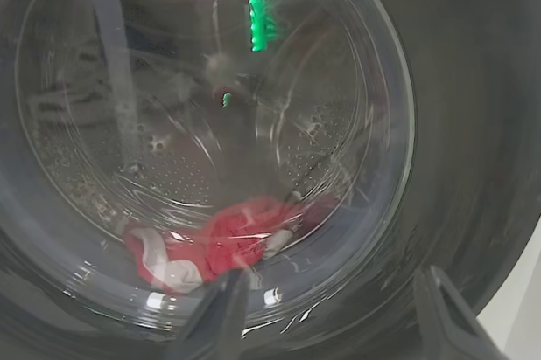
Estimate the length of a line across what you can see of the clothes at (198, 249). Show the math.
True span: about 14.1 cm
Endpoints: (136, 264), (291, 229)
Apparent span = sqrt((291 - 136)^2 + (264 - 229)^2) = 159 px
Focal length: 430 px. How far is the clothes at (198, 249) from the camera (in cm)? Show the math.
Distance from the camera = focal length * true span / apparent span = 430 * 14.1 / 159 = 38.1 cm
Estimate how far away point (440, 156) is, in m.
0.289
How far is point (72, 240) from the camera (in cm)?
33.9
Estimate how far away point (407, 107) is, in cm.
28.8
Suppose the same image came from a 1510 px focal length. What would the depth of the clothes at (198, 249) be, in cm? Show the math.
Distance from the camera = focal length * true span / apparent span = 1510 * 14.1 / 159 = 133.9 cm
